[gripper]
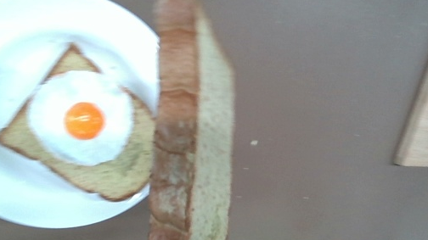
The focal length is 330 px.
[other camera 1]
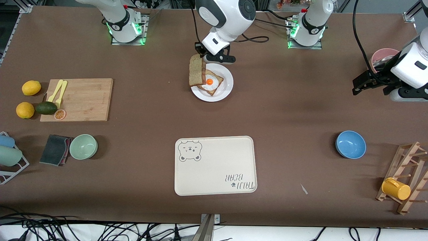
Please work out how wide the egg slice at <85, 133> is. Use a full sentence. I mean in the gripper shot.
For the egg slice at <85, 133>, the width is 9.2 centimeters.
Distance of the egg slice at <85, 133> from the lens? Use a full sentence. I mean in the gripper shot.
The egg slice at <85, 133> has a depth from the camera of 30.9 centimeters.
